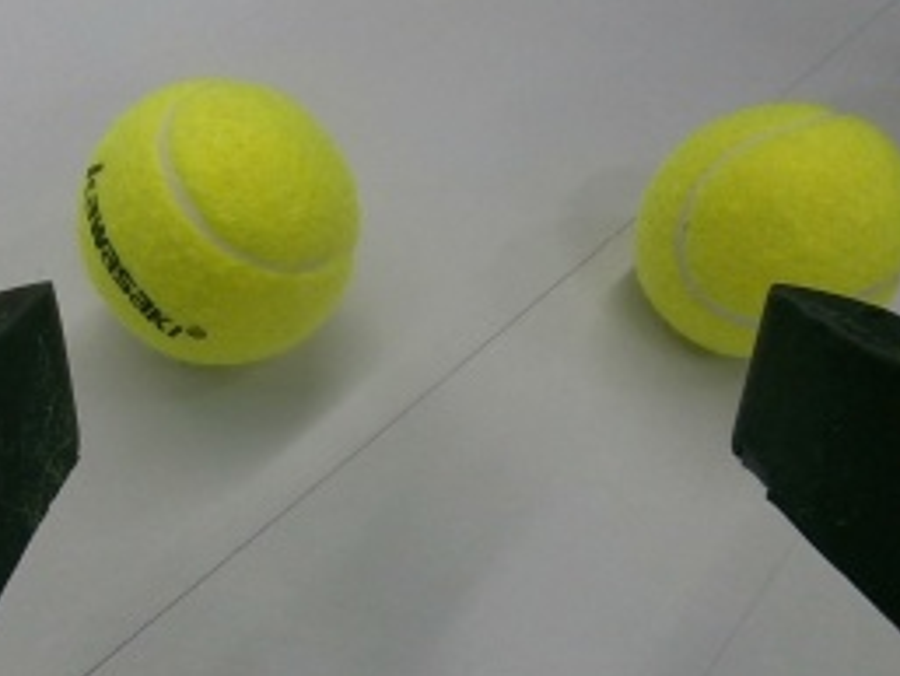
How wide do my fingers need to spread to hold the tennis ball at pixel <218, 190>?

6.1 cm

